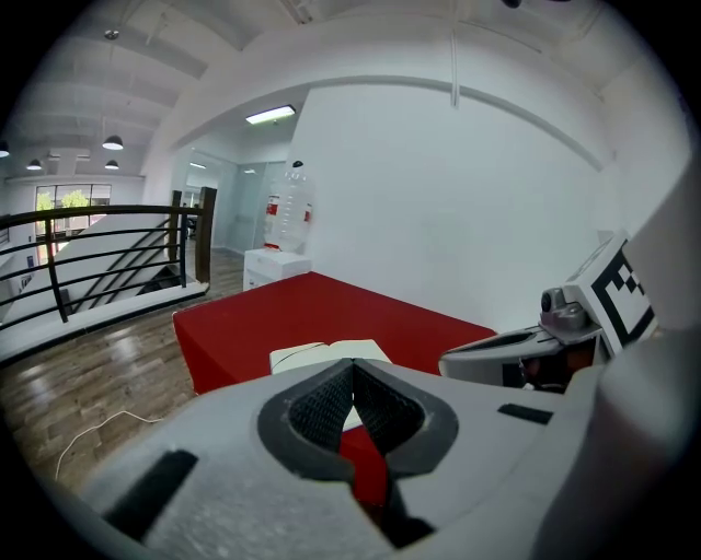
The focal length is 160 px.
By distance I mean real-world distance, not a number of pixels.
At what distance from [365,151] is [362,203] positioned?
1.084 feet

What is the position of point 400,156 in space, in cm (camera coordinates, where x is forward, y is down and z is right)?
(77.9, -68.1, 27.6)

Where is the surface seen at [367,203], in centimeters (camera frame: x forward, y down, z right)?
(88.4, -42.5, 9.4)

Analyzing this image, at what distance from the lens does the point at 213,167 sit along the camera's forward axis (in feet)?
10.606

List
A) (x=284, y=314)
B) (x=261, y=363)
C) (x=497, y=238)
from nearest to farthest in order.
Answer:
(x=261, y=363)
(x=284, y=314)
(x=497, y=238)

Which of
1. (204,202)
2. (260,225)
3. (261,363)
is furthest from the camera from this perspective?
(260,225)

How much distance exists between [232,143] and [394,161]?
507.1 cm

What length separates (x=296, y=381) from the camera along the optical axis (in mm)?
72

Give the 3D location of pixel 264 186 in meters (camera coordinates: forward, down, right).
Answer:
(3.522, -2.301, -2.139)

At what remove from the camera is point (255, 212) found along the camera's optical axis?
371.5cm

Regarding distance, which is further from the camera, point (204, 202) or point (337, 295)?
point (204, 202)

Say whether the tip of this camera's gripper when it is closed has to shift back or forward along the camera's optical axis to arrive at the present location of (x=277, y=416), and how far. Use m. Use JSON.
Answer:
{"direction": "back", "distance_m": 0.064}

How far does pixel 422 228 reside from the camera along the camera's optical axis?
819 millimetres

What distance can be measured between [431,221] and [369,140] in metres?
0.606

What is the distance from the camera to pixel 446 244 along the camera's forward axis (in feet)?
2.603

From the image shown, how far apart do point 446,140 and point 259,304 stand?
48.00 inches

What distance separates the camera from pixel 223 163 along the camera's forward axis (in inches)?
135.21

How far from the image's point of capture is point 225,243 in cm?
425.6

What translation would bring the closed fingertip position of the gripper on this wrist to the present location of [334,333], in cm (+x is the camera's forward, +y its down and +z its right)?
(38.6, 11.5, -5.8)

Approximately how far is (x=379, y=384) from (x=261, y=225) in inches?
176.49

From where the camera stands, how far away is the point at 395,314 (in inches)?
28.76

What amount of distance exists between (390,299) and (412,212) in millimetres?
490

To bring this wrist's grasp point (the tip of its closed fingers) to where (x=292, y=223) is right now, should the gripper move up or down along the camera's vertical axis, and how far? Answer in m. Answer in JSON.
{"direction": "up", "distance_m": 0.364}

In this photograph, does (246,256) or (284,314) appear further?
(246,256)

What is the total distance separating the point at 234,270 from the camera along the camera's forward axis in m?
2.894

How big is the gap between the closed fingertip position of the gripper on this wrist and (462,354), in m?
0.089
